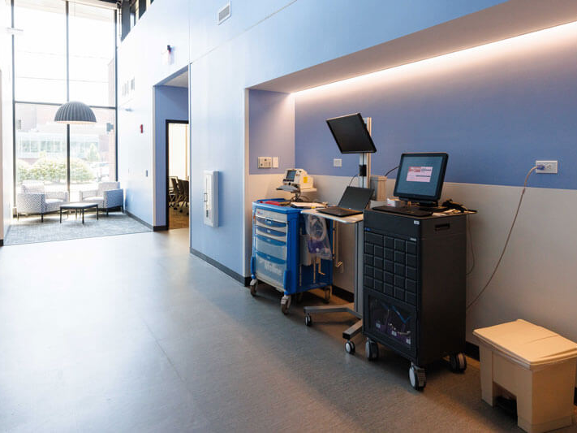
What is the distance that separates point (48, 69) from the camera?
32.9 feet

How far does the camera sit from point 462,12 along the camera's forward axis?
7.72 ft

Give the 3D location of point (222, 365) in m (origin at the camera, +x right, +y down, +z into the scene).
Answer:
(-0.44, 1.01, 2.93)

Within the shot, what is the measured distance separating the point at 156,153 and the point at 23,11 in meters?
5.17

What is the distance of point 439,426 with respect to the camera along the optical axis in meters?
2.26

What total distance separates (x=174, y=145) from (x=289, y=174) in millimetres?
8027

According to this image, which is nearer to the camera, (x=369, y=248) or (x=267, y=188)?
(x=369, y=248)

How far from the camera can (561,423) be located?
2249mm

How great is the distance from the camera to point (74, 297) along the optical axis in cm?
435

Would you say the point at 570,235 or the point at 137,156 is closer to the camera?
the point at 570,235

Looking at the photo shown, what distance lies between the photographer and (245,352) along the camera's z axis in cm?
315

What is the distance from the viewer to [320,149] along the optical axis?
4.51 m

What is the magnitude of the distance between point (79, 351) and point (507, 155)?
10.7ft

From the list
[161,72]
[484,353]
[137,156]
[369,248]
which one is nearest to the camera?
[484,353]

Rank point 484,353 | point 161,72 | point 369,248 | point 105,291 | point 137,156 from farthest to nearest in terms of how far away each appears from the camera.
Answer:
point 137,156 → point 161,72 → point 105,291 → point 369,248 → point 484,353

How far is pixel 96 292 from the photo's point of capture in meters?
4.53

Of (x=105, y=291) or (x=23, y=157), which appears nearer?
(x=105, y=291)

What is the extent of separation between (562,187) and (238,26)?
11.7 ft

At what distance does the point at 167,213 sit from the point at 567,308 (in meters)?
7.06

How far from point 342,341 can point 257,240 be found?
1.48 meters

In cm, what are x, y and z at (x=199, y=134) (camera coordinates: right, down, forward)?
(-121, -112, 589)

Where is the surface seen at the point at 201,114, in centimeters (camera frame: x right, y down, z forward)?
(-116, -137, 579)

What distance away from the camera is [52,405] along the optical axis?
2.44 metres
